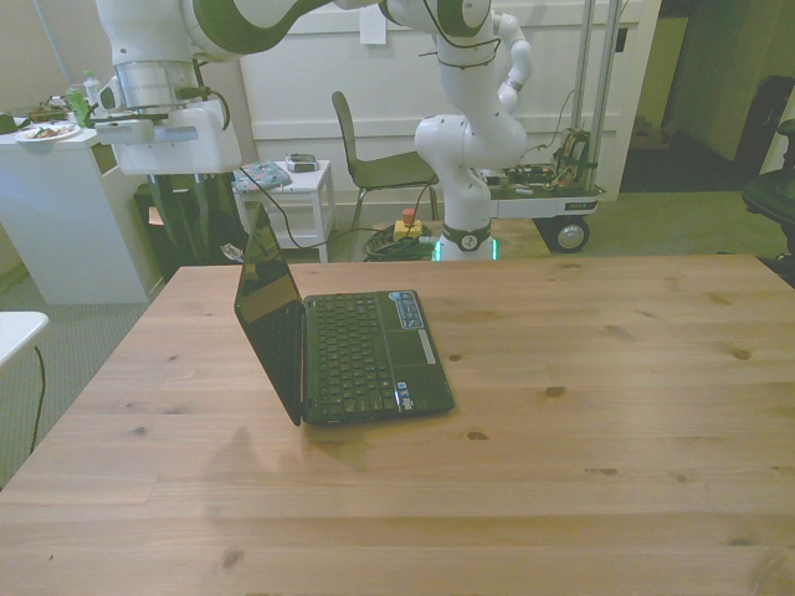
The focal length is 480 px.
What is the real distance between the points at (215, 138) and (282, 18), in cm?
15.5
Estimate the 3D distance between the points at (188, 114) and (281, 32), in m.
0.14
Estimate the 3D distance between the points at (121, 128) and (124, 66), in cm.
10.4
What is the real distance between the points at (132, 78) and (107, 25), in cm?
5.9
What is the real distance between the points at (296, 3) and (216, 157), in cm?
19.9
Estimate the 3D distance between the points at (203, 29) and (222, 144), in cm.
12.6
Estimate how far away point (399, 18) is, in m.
0.84
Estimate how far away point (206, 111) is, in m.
0.55
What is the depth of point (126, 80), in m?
0.55
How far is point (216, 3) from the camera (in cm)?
50.7
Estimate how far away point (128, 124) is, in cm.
61.5
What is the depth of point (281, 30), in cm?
55.4
